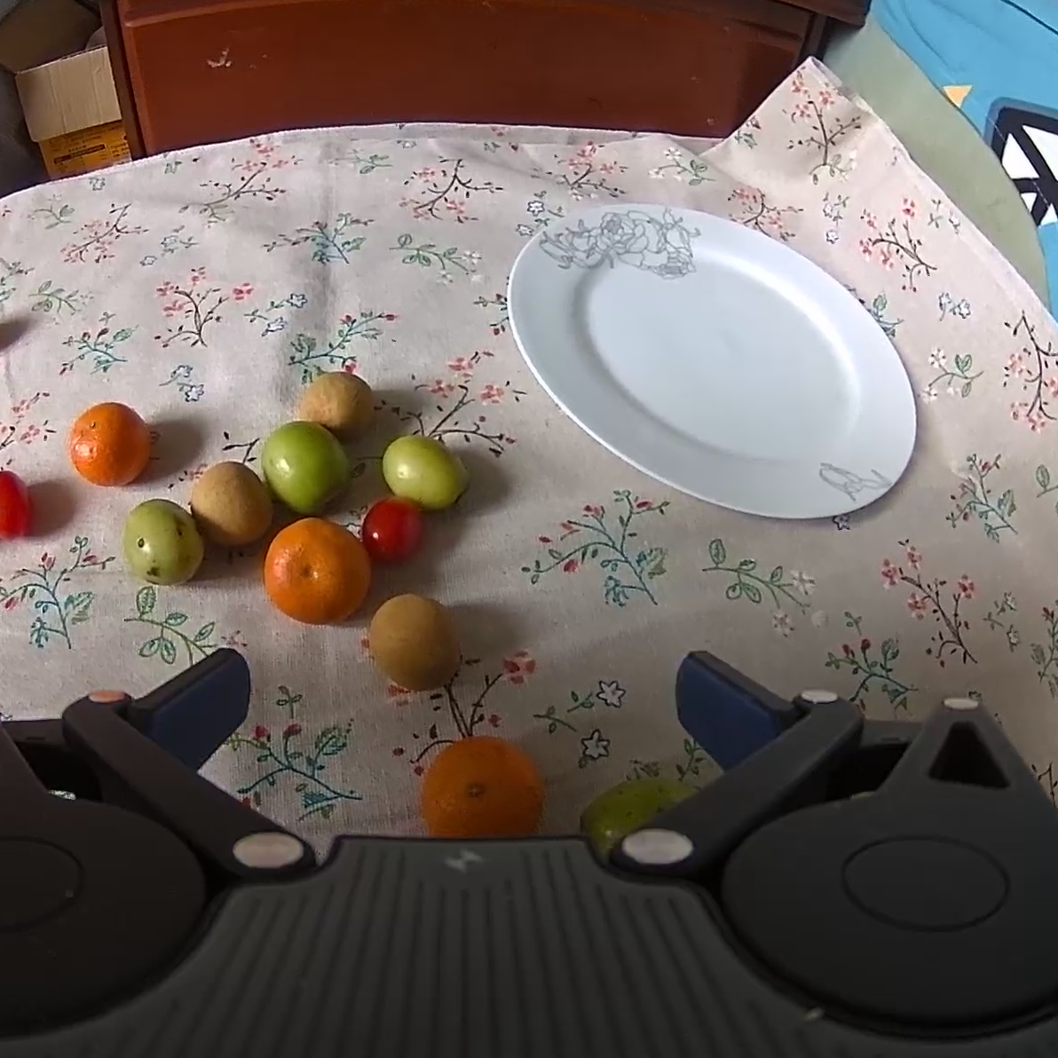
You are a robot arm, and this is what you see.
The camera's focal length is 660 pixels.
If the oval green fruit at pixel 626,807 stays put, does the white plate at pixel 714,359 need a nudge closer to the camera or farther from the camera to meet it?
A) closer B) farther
A
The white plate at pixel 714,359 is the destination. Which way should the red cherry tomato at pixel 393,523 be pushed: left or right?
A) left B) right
B
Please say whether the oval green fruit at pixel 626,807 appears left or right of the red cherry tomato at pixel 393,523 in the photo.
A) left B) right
B
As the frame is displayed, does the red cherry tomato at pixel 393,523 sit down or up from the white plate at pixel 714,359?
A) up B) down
B
